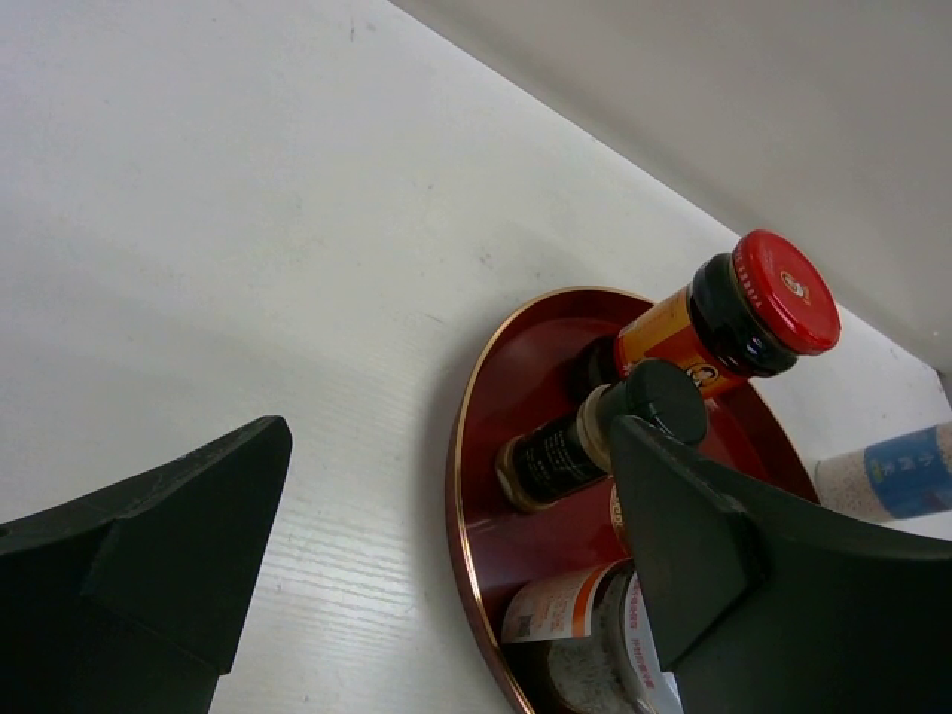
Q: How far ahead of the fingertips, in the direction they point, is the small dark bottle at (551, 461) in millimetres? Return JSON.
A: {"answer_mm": 55}
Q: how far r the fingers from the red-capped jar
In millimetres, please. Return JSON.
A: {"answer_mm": 176}
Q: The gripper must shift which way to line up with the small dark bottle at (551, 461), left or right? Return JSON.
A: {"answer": "right"}
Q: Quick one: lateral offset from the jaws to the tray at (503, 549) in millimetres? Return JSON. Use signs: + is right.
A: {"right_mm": 24}
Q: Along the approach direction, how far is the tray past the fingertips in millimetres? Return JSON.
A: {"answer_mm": 29}
